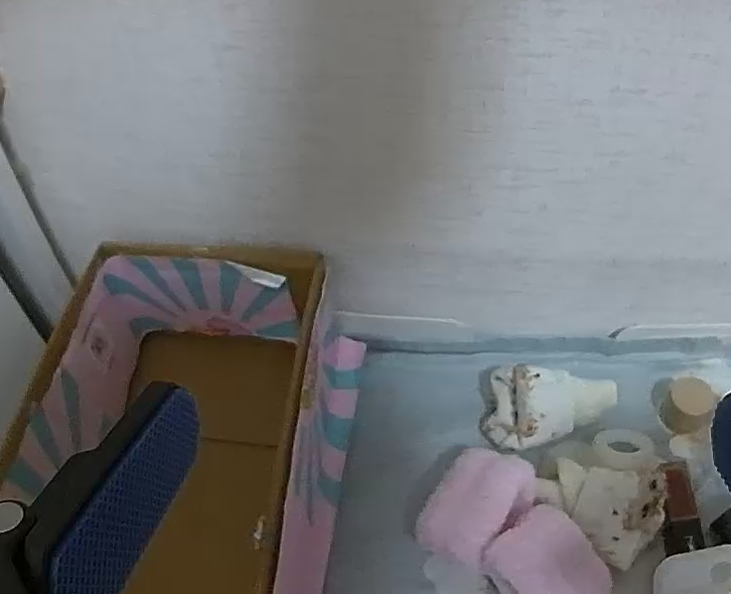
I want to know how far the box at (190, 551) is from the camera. Approximately 0.385 metres
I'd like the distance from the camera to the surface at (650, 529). Approximately 0.345 metres
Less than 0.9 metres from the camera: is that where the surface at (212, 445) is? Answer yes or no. Yes
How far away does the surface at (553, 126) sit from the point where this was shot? Approximately 0.303 metres
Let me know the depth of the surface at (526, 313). Approximately 0.418 metres
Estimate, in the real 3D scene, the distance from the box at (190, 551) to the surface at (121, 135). Approximately 0.275 metres
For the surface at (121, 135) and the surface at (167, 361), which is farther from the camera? The surface at (167, 361)
